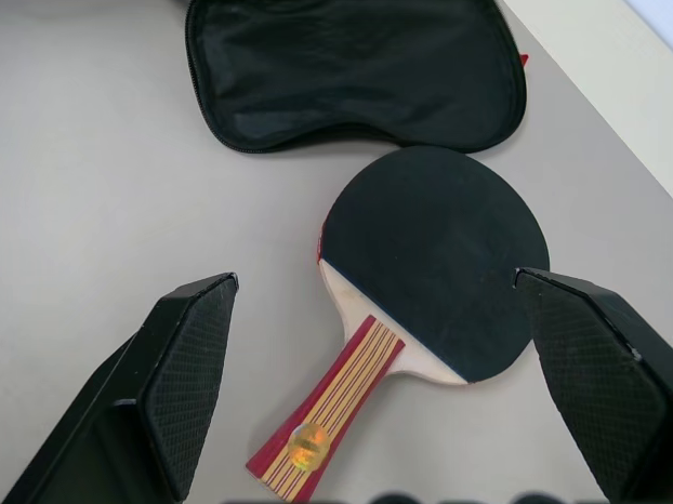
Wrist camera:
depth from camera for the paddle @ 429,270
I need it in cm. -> 25.4
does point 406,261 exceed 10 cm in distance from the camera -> yes
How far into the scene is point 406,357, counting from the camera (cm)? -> 22.4
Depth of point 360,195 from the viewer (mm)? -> 263
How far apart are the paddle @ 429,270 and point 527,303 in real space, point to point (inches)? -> 5.9
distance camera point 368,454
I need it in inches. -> 8.6
